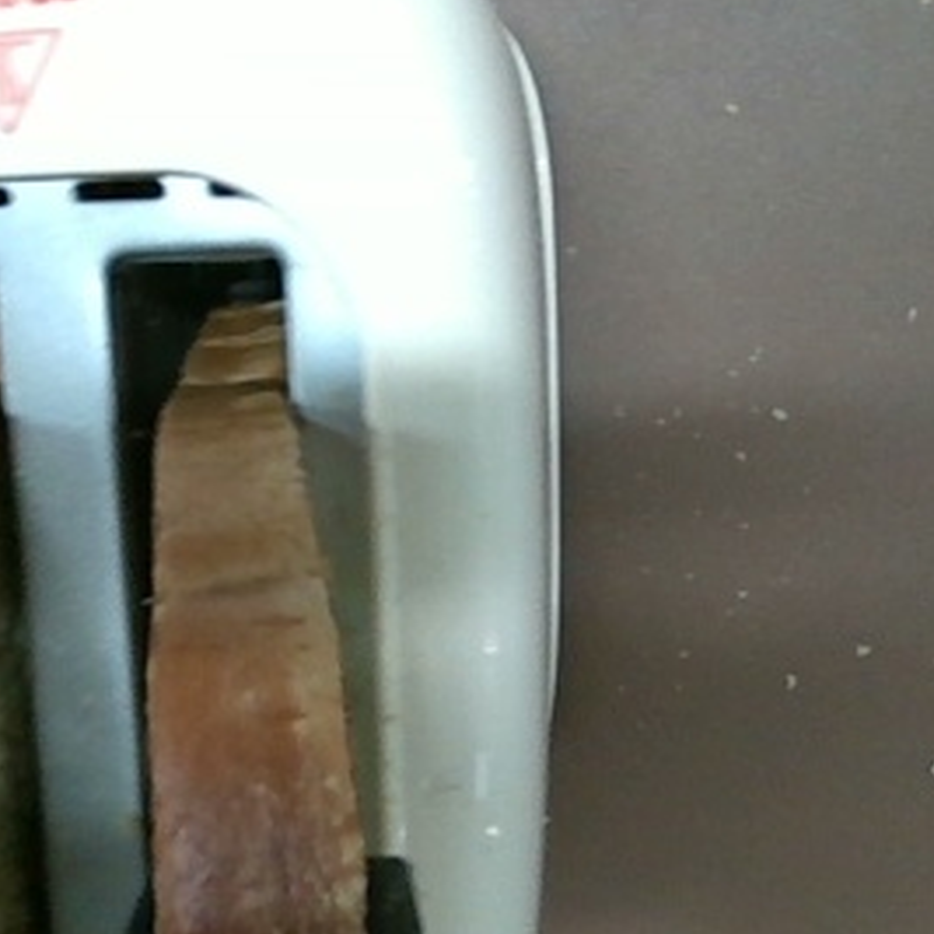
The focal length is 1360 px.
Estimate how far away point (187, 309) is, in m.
0.210
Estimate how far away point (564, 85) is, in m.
0.329
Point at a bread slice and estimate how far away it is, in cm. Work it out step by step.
Location: (260, 841)
Endpoints: (152, 781), (351, 773)
Apparent span = √((351 - 152)² + (781 - 773)²) = 199 px
Actual span ≈ 1.8 cm
Depth = focal length · actual span / apparent span = 1360 · 1.8 / 199 = 12.3 cm
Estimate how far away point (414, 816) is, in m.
0.191
